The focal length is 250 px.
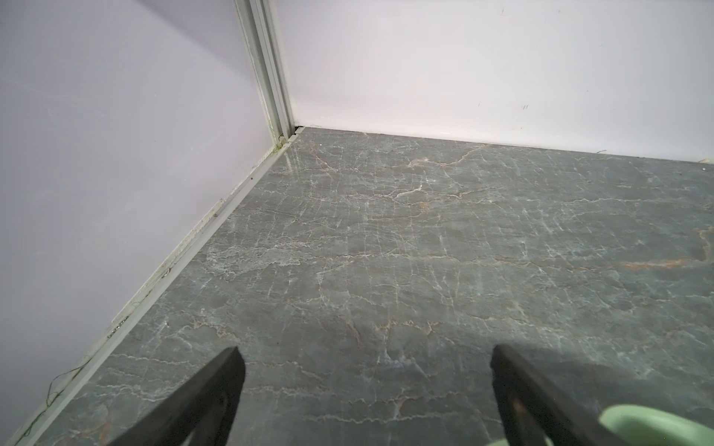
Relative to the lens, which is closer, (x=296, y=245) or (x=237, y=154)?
(x=296, y=245)

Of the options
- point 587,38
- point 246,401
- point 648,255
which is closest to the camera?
point 246,401

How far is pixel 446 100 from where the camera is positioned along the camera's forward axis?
1.256 ft

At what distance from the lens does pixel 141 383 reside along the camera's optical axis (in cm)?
17.9

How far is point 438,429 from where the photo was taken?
0.504 ft

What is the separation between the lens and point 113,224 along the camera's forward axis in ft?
0.795

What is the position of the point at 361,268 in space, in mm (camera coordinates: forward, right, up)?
(236, 1, -43)

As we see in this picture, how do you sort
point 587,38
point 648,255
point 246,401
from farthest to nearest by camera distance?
point 587,38
point 648,255
point 246,401

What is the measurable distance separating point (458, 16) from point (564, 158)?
0.746ft

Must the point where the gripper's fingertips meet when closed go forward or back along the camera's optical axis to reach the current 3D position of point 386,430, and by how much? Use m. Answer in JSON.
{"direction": "forward", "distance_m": 0.060}

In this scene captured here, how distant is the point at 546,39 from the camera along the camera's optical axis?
1.031ft

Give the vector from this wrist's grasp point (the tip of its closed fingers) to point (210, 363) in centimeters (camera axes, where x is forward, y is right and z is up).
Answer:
(-1.4, -4.7, 0.8)

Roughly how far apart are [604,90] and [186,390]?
0.494m

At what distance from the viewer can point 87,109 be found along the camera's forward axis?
214 millimetres

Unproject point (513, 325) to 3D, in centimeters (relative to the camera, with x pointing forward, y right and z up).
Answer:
(19.5, 11.9, -7.7)

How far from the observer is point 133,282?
266 mm

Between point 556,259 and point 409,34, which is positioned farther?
point 409,34

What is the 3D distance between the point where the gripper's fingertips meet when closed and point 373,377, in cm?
9.6

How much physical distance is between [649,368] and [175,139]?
0.465 m

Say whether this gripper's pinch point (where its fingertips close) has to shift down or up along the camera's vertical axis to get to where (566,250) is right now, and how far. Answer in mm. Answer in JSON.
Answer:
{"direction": "up", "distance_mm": 23}

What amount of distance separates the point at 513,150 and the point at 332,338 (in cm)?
34.7

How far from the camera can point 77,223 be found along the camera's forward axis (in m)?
0.217

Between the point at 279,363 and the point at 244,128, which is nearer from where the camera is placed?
the point at 279,363

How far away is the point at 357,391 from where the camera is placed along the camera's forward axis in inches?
6.67

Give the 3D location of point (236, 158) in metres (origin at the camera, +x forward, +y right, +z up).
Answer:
(0.380, -0.188, 0.087)

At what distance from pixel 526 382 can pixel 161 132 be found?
359 millimetres

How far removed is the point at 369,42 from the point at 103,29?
29.0cm
